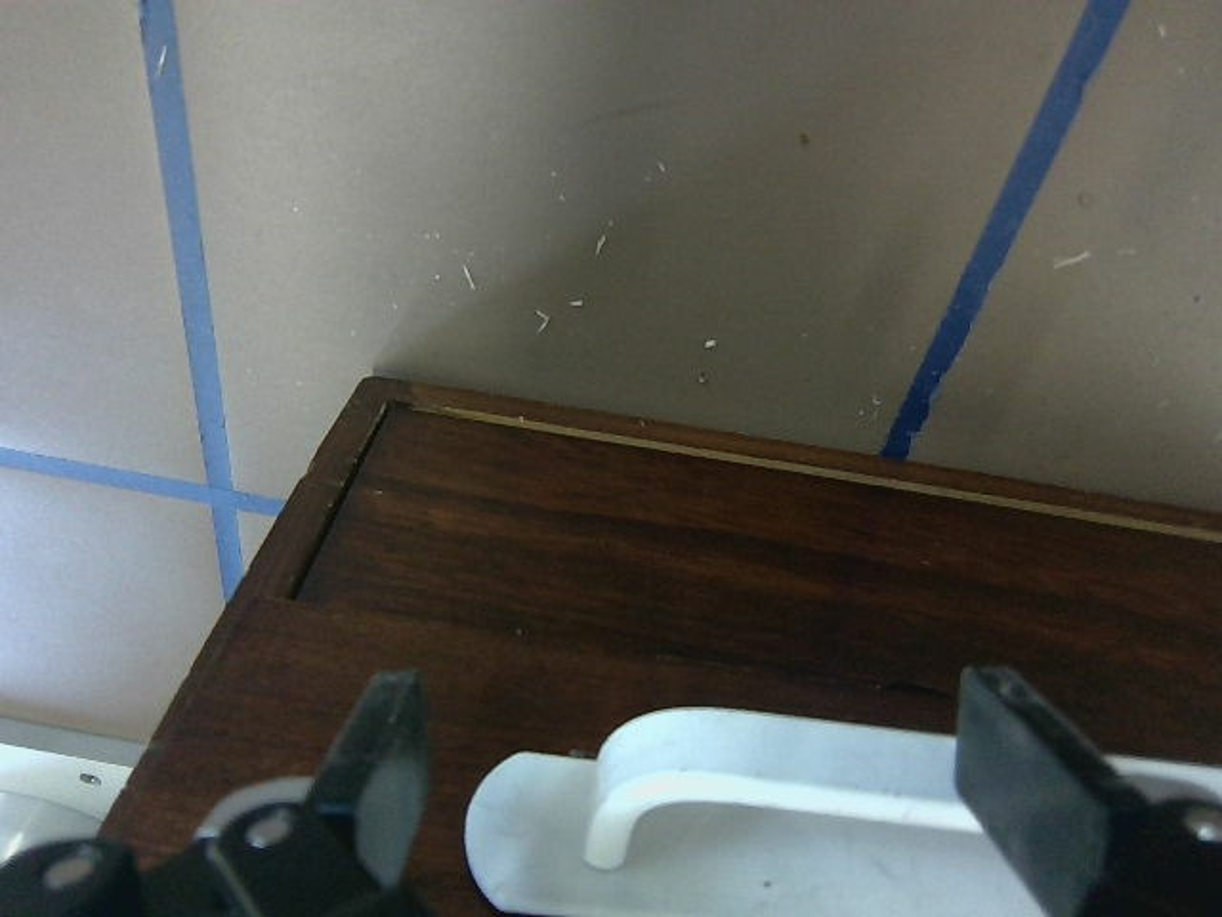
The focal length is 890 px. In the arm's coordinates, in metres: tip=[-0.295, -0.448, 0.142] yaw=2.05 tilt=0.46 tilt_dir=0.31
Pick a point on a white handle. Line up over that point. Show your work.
White handle: pixel (802, 774)
Where the gripper would land: (709, 287)
Error right in the picture ≈ 0.021 m
Error up in the picture ≈ -0.018 m
Picture right, in the arm's axes = (cos(yaw), sin(yaw)) = (cos(2.05), sin(2.05)) = (-0.461, 0.887)
Picture up, in the arm's axes = (-sin(yaw), cos(yaw)) = (-0.887, -0.461)
Move = error right × picture right + error up × picture up = 0.021 × (-0.461, 0.887) + (-0.018) × (-0.887, -0.461) = (0.006, 0.027) m
Target = tip + move = (-0.295, -0.448) + (0.006, 0.027) = (-0.289, -0.421) m
Distance to move = √(0.006² + 0.027²) = 0.028 m
Lined up before the move (within 0.02 m)? 0.028 ≥ 0.02, so no
